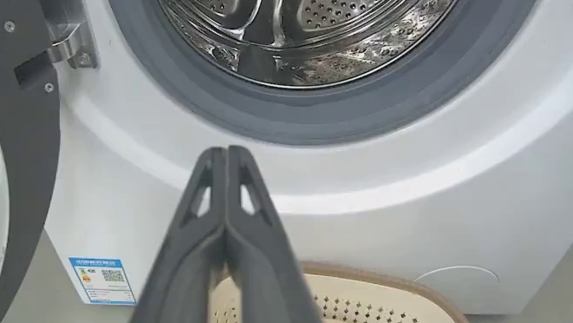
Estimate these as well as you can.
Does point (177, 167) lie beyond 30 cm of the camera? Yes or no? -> yes
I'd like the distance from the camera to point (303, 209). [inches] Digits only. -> 18.3
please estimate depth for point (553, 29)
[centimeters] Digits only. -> 35.1
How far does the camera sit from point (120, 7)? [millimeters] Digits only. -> 325
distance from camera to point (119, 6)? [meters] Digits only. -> 0.325
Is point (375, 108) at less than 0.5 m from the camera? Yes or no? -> yes
